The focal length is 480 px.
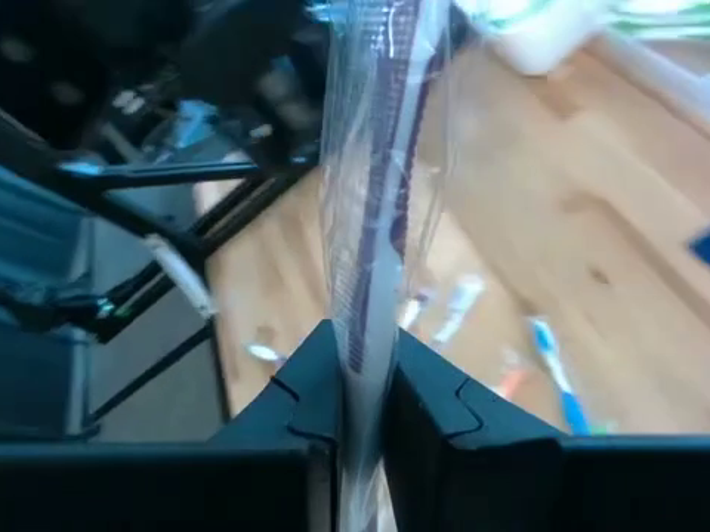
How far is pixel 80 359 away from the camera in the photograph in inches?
96.75

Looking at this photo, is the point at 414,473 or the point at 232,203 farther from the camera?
the point at 232,203

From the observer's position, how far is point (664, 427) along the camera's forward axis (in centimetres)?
37.3

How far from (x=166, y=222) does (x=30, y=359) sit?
2.055 meters

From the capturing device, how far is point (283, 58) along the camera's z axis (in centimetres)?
17.6

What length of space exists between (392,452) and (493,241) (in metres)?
0.446

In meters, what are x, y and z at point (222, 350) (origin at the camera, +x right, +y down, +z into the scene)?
(-0.189, 0.120, 0.674)

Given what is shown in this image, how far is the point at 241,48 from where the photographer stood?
160 millimetres

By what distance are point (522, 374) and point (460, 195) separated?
0.691 ft

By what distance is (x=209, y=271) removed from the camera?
0.767m

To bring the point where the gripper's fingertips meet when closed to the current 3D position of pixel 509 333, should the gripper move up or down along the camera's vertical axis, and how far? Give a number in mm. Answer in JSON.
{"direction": "down", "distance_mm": 45}

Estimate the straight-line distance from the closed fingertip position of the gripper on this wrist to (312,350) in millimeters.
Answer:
25

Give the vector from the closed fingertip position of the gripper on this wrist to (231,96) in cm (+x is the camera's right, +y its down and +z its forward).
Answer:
(-4.8, -7.9, 6.3)

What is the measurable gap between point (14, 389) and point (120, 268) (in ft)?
2.615

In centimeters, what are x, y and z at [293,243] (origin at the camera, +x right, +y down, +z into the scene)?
(-8.8, -3.3, 67.6)

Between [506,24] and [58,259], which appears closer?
[506,24]

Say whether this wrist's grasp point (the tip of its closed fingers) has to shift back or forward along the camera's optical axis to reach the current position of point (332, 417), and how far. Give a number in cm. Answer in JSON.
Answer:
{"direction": "back", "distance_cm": 4.5}

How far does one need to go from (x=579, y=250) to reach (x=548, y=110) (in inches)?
6.78

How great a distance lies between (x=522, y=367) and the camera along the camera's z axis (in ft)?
1.455

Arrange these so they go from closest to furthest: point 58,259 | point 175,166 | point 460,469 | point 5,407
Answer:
point 460,469, point 175,166, point 5,407, point 58,259

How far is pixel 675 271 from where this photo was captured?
40.9 centimetres

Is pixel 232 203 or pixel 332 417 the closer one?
pixel 332 417

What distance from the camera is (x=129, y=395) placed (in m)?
2.184

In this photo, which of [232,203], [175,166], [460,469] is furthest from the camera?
[232,203]

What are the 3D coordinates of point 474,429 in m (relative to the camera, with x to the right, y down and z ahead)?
(0.015, 0.021, 0.063)

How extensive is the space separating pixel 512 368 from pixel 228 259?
466mm

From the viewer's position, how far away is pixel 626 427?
38.6cm
